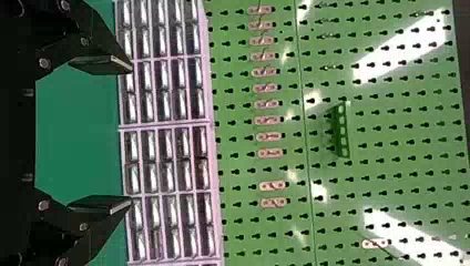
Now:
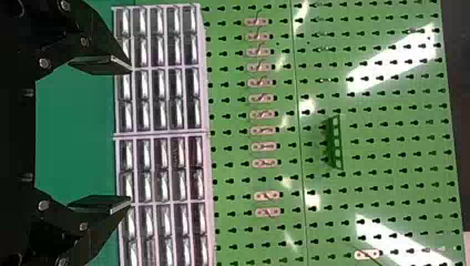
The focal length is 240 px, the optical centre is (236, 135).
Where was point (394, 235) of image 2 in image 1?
[402, 224]
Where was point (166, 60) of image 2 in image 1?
[169, 51]
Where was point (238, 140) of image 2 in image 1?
[243, 130]
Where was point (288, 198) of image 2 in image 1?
[294, 188]
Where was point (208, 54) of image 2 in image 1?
[211, 45]
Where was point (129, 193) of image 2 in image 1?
[135, 184]
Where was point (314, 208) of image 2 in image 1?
[320, 198]
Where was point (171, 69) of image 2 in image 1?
[173, 59]
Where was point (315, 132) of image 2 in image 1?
[320, 121]
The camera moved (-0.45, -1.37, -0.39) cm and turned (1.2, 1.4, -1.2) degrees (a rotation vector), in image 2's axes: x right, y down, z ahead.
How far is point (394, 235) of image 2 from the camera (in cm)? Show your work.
Match in image 1: (402, 224)
Lens distortion: small
Corrected for the turn = (402, 224) rotated by (-1.2, -1.4, 1.2) degrees = (393, 232)
Parallax in y = 232 − 235 = -3 px, too small to triangulate
Estimated depth ≈ 73.9 cm
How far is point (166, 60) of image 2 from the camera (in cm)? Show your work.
Match in image 1: (169, 51)
Lens distortion: small
Corrected for the turn = (169, 51) rotated by (-1.2, -1.4, 1.2) degrees = (165, 55)
Parallax in y = 55 − 60 = -5 px, too small to triangulate
Estimated depth ≈ 59.0 cm
